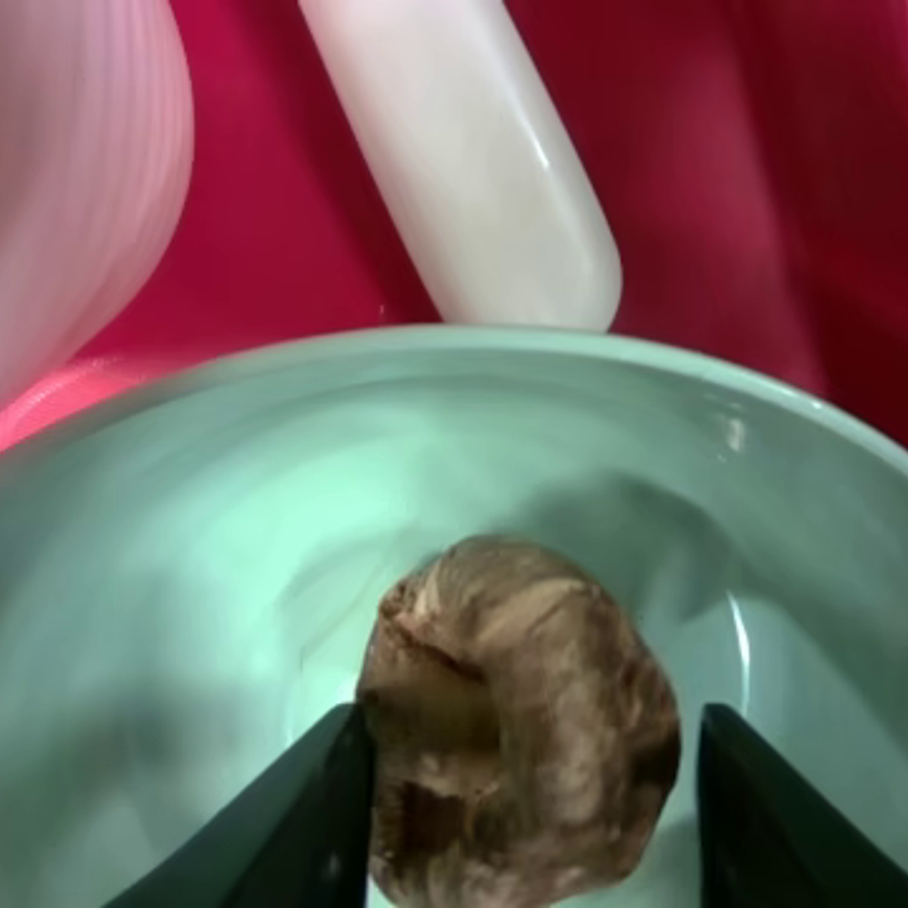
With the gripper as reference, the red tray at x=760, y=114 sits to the right.
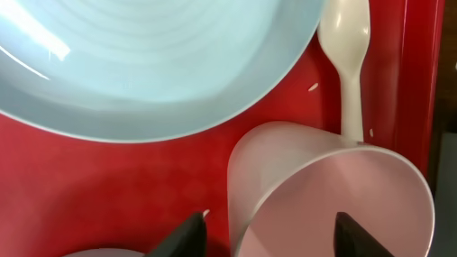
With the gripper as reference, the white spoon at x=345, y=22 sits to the right.
